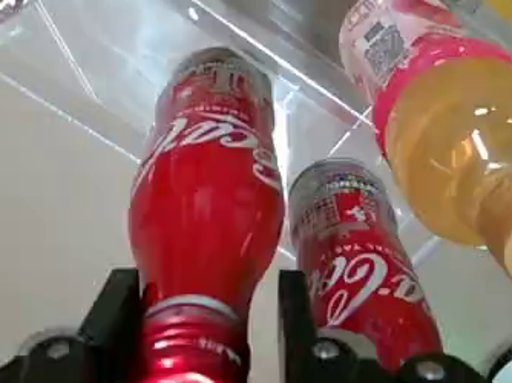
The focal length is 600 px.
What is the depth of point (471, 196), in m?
0.19
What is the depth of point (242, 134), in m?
0.20
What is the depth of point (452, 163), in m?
0.20
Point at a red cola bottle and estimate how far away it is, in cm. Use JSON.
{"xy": [207, 204], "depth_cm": 16.9}
